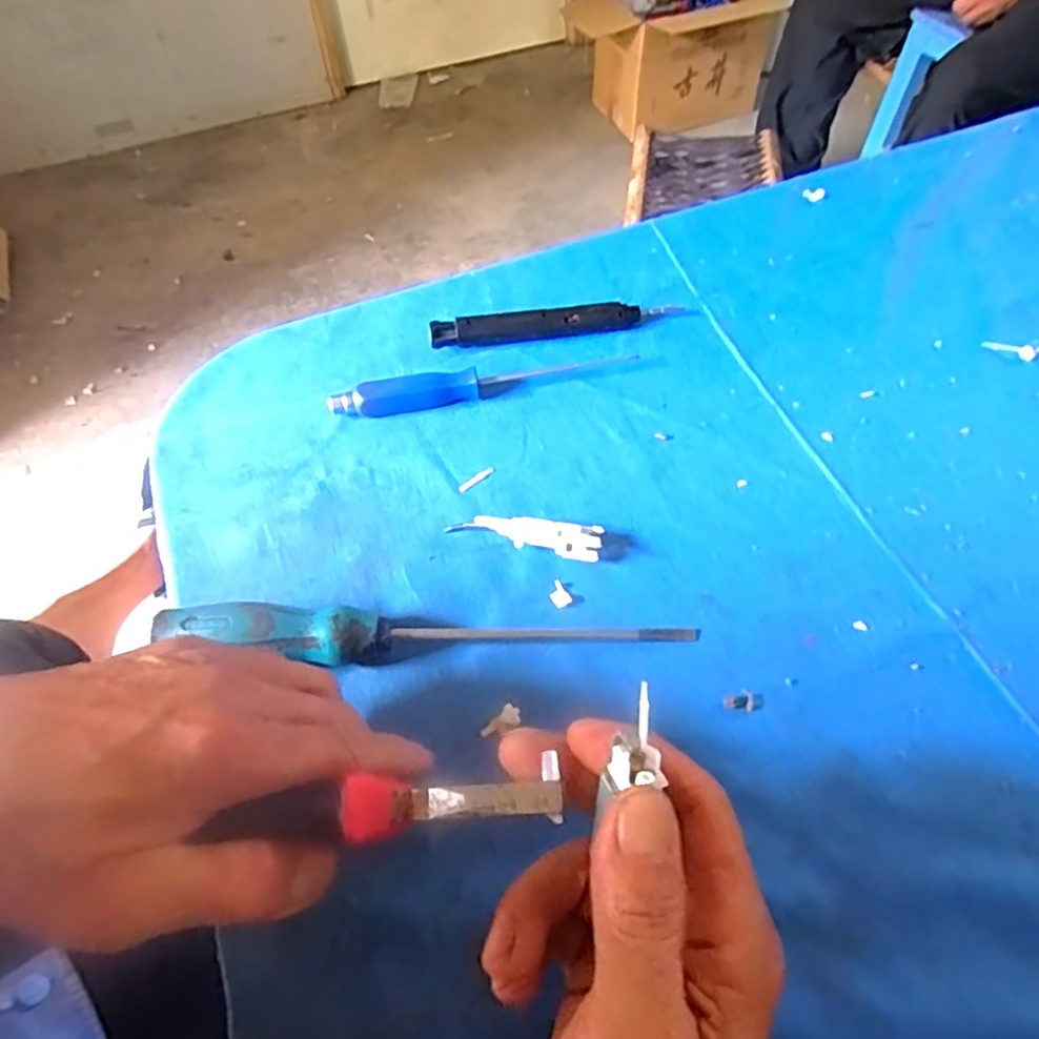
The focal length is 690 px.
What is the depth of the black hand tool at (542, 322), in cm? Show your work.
Edges: (430, 337), (683, 311)
Physical size across the view ~ 17.1 cm
Size in pixels = sqrt((683 - 430)**2 + (337 - 311)**2) = 254 px
Distance = focal length * physical size / size in pixels = 690 * 17.1 / 254 = 46.5 cm
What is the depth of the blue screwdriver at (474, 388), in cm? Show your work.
Edges: (326, 407), (634, 360)
Physical size across the view ~ 19.6 cm
Size in pixels = sqrt((634 - 326)**2 + (407 - 360)**2) = 312 px
Distance = focal length * physical size / size in pixels = 690 * 19.6 / 312 = 43.3 cm
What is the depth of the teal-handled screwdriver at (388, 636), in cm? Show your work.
Edges: (156, 615), (699, 639)
Physical size across the view ~ 25.4 cm
Size in pixels = sqrt((699 - 156)**2 + (639 - 615)**2) = 544 px
Distance = focal length * physical size / size in pixels = 690 * 25.4 / 544 = 32.2 cm
